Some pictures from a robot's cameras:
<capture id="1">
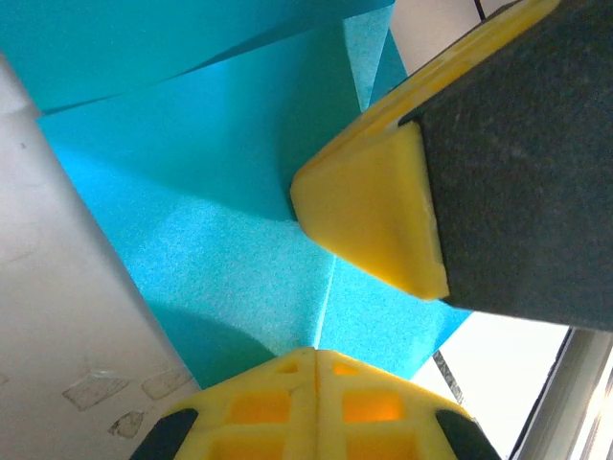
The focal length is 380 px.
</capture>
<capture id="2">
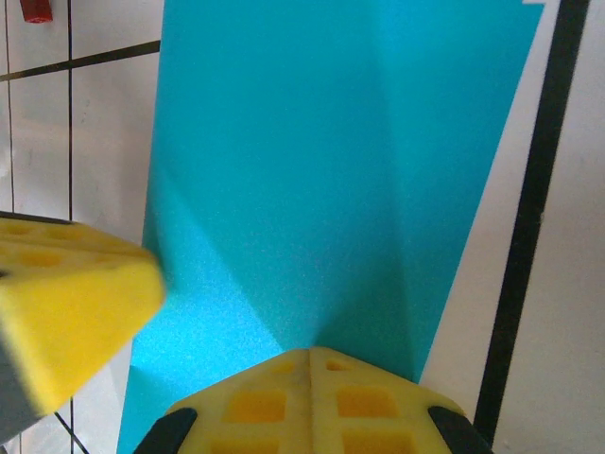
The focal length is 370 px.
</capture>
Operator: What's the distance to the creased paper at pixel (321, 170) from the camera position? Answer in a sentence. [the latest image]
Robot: I'd estimate 87 millimetres.
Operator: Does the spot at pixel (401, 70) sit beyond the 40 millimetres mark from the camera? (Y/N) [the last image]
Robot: Y
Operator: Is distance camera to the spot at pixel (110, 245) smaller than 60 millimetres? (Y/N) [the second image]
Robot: N
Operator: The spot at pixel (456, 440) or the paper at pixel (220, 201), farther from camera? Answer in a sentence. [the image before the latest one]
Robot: The paper at pixel (220, 201) sits farther back.
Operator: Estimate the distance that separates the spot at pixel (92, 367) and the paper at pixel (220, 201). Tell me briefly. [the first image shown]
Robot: Just about 40 millimetres.
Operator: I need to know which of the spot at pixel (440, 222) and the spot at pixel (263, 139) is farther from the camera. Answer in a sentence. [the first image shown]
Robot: The spot at pixel (263, 139), it's more distant.
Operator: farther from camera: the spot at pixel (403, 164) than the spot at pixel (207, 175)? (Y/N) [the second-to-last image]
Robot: N
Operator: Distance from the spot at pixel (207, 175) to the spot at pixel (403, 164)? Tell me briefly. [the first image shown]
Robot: Best guess: 42 millimetres.
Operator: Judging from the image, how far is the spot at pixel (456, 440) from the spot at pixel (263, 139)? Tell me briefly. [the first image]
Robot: Just about 70 millimetres.
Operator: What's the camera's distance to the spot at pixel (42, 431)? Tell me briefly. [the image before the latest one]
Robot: Looks like 65 millimetres.
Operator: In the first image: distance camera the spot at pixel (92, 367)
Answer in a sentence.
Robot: That's 69 millimetres.
